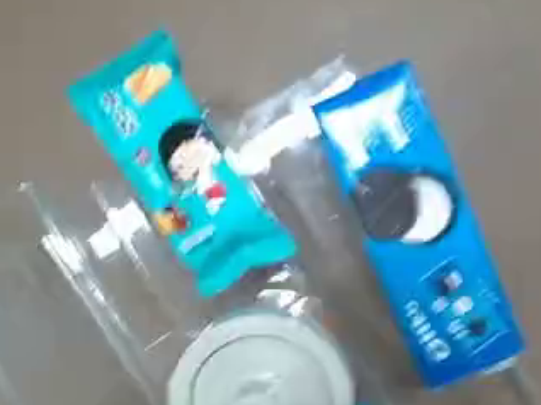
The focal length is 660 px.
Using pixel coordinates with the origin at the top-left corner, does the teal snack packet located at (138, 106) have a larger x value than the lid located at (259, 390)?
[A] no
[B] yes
[A] no
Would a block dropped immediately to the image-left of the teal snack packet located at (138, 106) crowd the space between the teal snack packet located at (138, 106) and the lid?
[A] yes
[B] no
[B] no
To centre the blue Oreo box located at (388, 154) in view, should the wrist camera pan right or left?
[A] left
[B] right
[B] right
